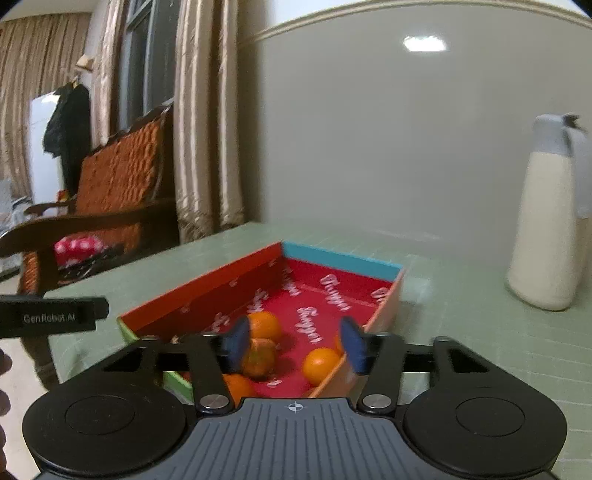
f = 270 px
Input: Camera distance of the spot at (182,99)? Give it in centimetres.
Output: Close to 63.0 cm.
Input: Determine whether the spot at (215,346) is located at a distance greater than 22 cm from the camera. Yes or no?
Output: No.
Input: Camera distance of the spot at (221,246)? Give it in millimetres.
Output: Roughly 528 mm from the viewpoint.
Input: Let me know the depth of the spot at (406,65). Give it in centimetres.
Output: The spot at (406,65) sits about 43.2 cm away.
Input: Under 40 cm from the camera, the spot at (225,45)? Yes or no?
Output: No.
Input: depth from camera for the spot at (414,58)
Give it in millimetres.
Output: About 416 mm.
